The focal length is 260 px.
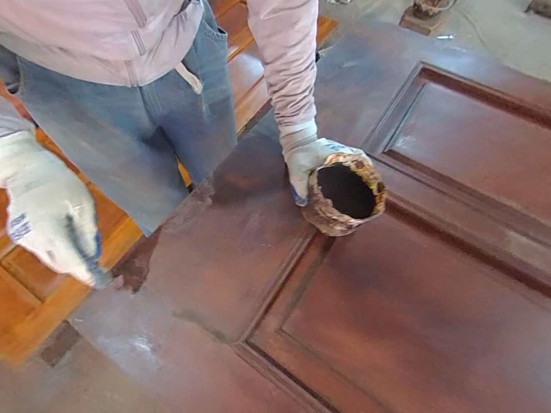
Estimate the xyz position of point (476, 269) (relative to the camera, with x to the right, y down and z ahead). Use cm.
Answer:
(28.2, 8.9, 35.8)

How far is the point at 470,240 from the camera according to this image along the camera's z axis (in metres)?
0.373

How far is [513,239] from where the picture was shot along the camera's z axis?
36.5cm

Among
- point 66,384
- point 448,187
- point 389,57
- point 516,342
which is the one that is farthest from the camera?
point 66,384

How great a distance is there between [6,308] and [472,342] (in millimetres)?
1330

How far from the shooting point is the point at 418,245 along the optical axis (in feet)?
1.235

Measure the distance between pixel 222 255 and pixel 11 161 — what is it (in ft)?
0.788

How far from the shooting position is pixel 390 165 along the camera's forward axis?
0.427 meters

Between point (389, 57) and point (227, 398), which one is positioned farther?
point (389, 57)

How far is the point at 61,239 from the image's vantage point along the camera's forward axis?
0.257m

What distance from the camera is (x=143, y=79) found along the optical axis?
1.236 ft

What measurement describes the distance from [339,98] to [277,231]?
0.306 meters

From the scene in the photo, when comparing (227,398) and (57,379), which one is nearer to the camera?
(227,398)

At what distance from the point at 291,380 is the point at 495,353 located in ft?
0.814

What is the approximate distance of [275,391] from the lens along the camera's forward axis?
0.924ft

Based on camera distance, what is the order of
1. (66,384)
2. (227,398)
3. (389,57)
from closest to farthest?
(227,398)
(389,57)
(66,384)

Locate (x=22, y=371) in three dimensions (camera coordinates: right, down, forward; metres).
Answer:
(-0.903, 0.590, 0.908)

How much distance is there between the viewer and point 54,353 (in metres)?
0.898

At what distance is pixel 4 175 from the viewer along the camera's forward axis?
10.15 inches

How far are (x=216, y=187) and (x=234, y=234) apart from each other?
3.45 inches

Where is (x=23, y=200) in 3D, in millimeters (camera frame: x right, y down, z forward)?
(-253, -6, 255)

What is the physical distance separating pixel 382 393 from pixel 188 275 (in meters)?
0.267

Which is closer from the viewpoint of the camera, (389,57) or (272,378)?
(272,378)
